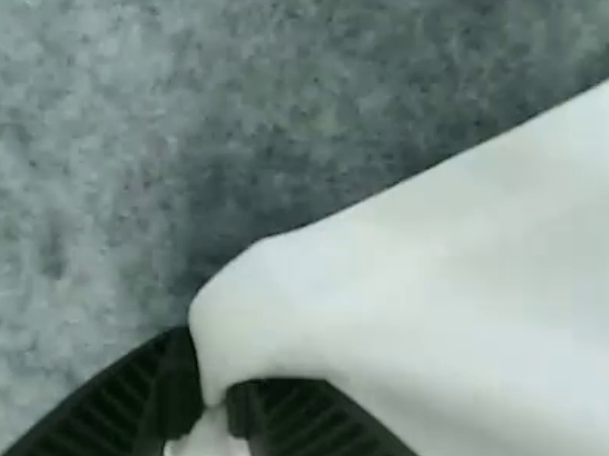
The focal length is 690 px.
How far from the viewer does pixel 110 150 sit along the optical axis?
0.120 meters

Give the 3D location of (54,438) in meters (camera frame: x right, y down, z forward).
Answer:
(-0.035, 0.030, 0.096)

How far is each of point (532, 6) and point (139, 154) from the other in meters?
0.072

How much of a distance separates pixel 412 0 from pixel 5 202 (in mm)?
79

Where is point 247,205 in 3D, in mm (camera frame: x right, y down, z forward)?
(-10, -4, 124)

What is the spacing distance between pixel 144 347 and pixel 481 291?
0.204 feet

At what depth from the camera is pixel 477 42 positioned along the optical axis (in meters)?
0.124

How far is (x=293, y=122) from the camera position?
0.403ft

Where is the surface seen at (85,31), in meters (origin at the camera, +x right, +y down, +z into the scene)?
(-0.037, -0.033, 0.116)

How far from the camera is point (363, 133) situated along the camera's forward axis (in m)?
0.124

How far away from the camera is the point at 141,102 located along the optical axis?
119mm

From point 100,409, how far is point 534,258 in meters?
0.080

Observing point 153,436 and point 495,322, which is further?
point 495,322

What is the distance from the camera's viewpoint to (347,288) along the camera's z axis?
12.8cm

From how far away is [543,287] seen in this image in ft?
0.430

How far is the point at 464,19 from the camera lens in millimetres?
123

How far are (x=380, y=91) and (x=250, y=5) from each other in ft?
0.088

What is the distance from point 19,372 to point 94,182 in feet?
0.125

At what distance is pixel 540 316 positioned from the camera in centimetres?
13.2
